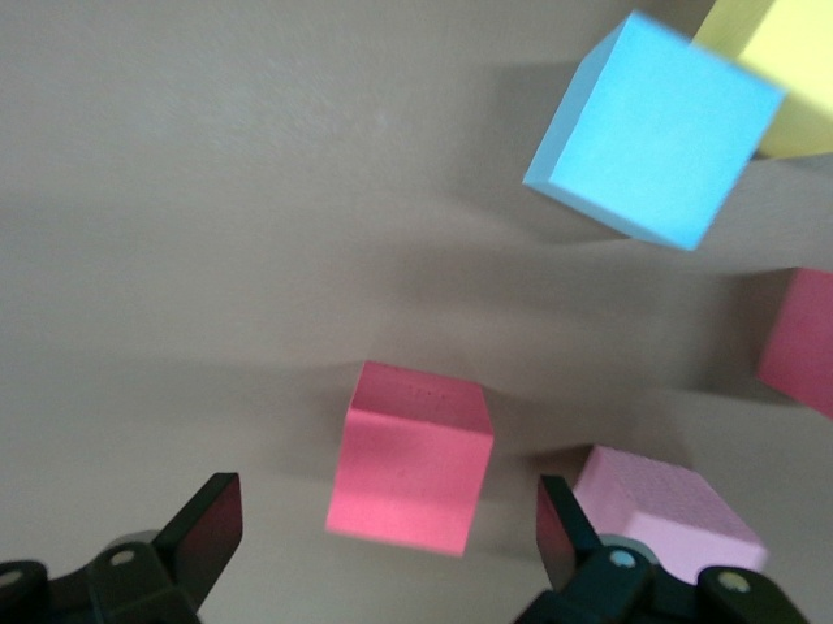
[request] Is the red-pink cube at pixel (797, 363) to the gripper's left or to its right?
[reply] Right
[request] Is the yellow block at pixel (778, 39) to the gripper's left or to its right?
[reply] Right
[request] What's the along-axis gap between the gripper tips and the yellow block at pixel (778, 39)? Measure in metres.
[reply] Approx. 0.02 metres
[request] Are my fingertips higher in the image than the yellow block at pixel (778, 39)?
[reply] No
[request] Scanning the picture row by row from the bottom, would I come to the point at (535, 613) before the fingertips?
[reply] Yes
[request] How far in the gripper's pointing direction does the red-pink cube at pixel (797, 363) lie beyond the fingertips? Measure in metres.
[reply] Approx. 0.07 metres
